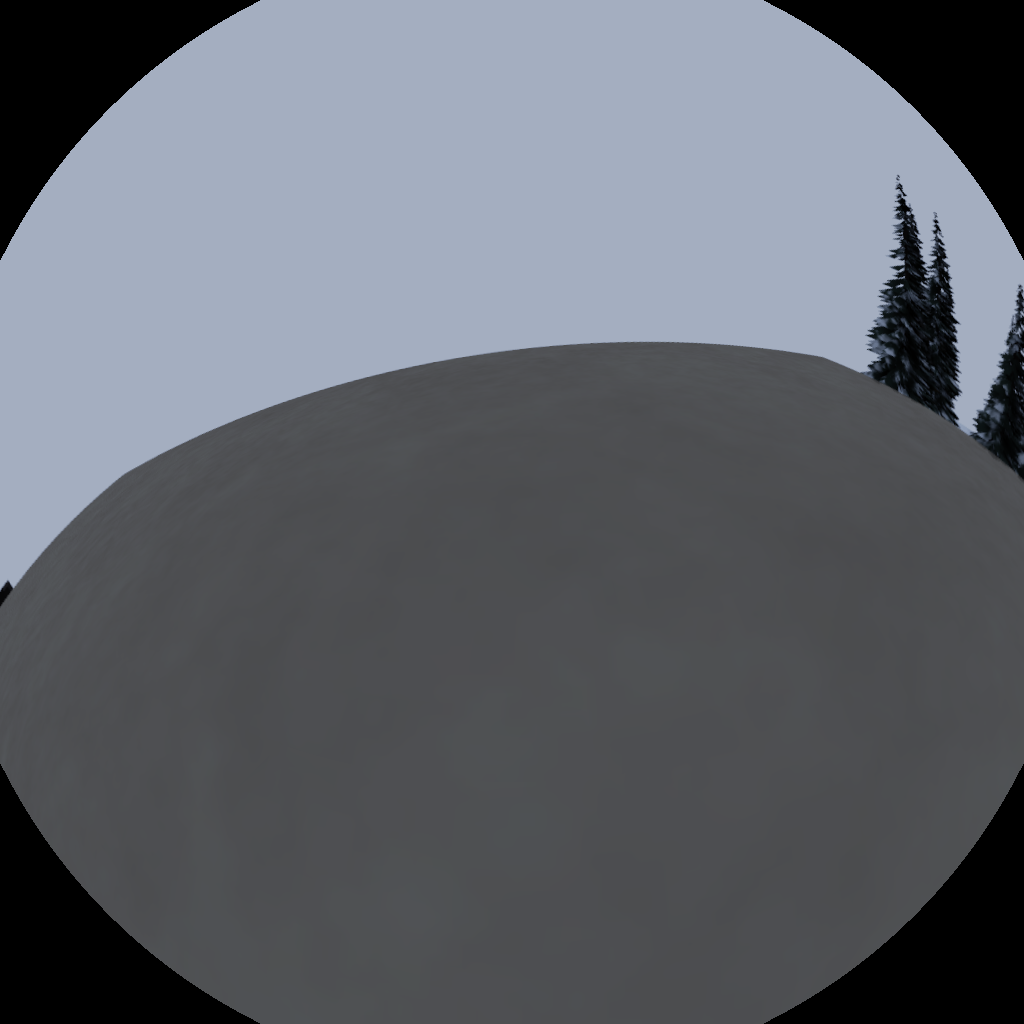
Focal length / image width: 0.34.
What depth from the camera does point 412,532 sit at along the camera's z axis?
29.4cm

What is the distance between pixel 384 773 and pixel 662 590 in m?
0.194

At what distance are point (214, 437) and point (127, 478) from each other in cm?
117.1

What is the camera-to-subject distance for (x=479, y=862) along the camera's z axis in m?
0.090

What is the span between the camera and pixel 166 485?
657 millimetres

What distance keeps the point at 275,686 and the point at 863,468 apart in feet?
2.112

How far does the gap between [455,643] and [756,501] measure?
0.925 ft

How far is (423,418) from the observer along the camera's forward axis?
57.1 centimetres

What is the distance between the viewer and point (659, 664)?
0.162 metres

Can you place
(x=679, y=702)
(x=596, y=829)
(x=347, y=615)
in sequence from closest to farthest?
(x=596, y=829), (x=679, y=702), (x=347, y=615)

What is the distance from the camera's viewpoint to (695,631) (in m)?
0.174

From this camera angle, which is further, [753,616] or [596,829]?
[753,616]

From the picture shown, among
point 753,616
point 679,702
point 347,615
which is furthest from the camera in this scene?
point 347,615

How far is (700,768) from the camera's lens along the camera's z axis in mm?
110

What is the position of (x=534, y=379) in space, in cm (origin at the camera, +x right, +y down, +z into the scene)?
(4.8, -28.3, 69.7)

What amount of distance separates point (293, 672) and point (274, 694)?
2.1 cm

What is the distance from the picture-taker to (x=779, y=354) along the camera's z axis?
0.917 m

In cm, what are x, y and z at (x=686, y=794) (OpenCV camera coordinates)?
(7.7, 12.5, 10.2)

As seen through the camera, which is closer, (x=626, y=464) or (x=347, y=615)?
(x=347, y=615)

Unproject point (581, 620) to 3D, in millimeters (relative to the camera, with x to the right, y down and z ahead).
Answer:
(42, 65, 196)

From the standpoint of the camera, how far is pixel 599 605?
203 millimetres

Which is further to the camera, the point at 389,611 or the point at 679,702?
the point at 389,611

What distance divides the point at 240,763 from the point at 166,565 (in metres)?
0.380
